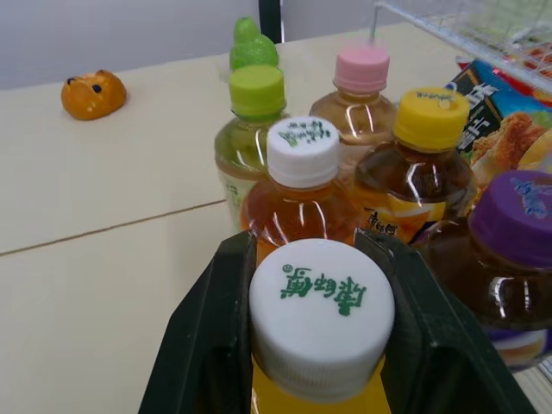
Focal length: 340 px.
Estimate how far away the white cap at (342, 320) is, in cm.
6.8
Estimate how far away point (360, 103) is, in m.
0.198
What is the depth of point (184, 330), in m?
0.060
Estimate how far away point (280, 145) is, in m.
0.129
